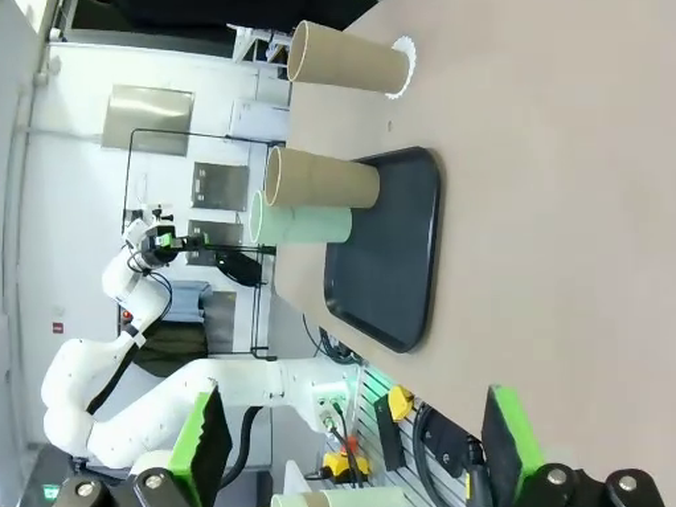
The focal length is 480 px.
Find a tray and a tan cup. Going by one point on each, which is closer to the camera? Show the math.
Tray: at (379, 273), depth ≈ 69.7 cm
Tan cup: at (326, 56), depth ≈ 58.3 cm
Depths: 58.3 < 69.7
Closer: tan cup
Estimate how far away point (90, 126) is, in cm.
381.6
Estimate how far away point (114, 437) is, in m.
0.90
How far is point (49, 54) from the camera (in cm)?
357.1
